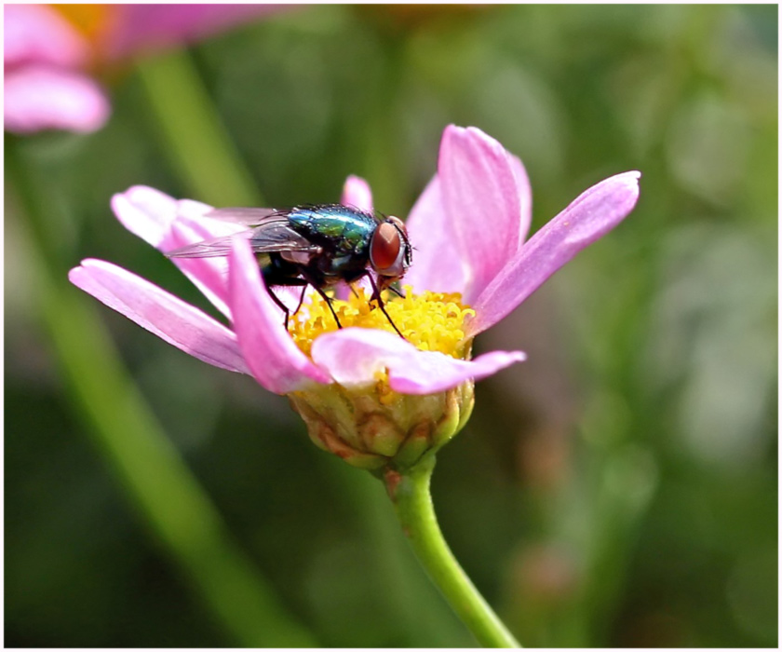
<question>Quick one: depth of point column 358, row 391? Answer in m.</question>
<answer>0.067</answer>
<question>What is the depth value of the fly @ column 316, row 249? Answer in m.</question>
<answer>0.072</answer>
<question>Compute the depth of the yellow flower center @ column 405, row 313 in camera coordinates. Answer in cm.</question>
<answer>7.2</answer>
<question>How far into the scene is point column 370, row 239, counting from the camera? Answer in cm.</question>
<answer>7.2</answer>
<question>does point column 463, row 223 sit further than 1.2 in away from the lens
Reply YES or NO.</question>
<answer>YES</answer>
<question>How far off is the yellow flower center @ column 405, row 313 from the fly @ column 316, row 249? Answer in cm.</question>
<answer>0.5</answer>
